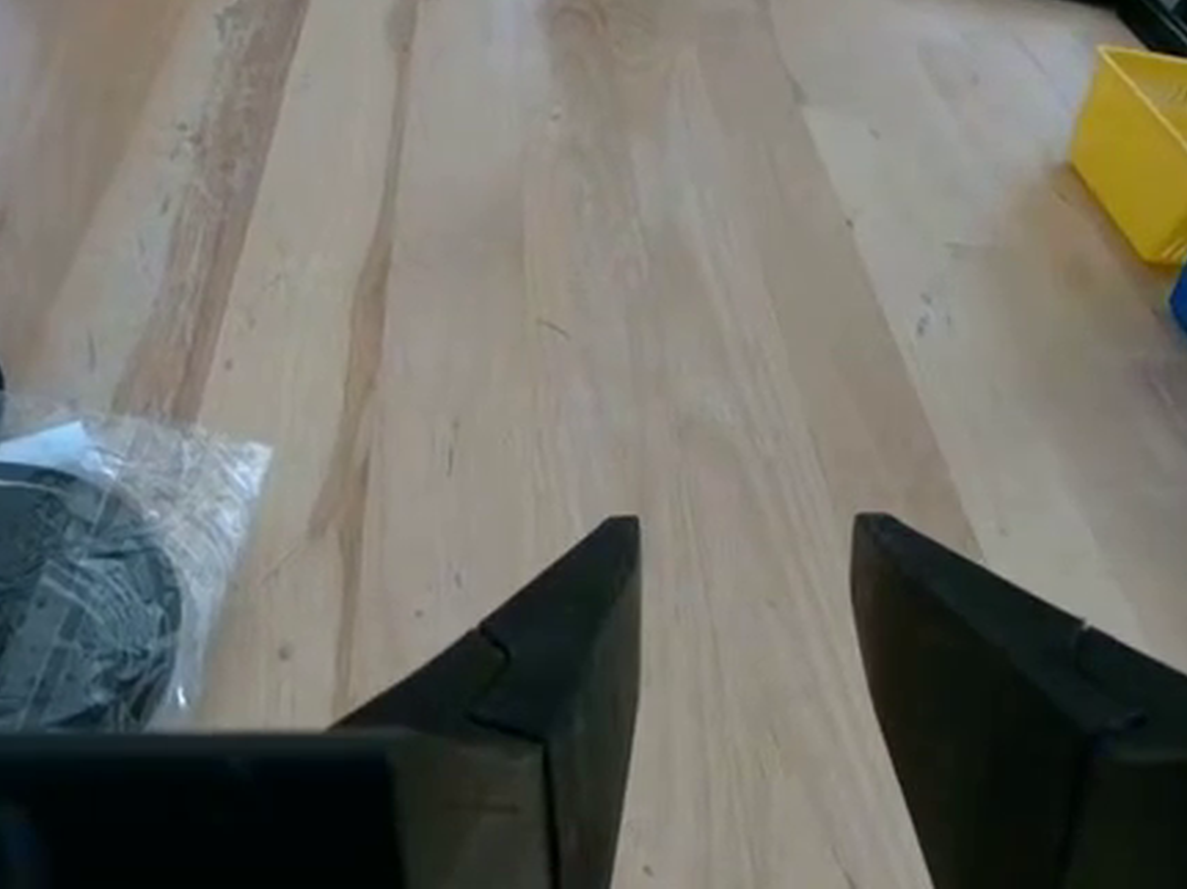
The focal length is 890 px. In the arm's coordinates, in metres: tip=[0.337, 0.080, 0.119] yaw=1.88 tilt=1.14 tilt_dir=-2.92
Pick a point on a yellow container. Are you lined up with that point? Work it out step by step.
Yellow container: at (1158, 147)
Going straight down, the gripper lands at: (597, 865)
Offset right in the image ≈ 0.234 m
Offset up in the image ≈ 0.301 m
Image right, in the arm's axes = (cos(yaw), sin(yaw)) = (cos(1.88), sin(1.88)) = (-0.304, 0.953)
Image up, in the arm's axes = (-sin(yaw), cos(yaw)) = (-0.953, -0.304)
Move = offset right * image right + offset up * image up = 0.234 * (-0.304, 0.953) + 0.301 * (-0.953, -0.304) = (-0.358, 0.131) m
Goal = tip + move = (0.337, 0.080) + (-0.358, 0.131) = (-0.021, 0.211) m
Distance to move = sqrt((-0.358)^2 + 0.131^2) = 0.381 m
Lined up (within 0.02 m)? 0.381 >= 0.02, so no
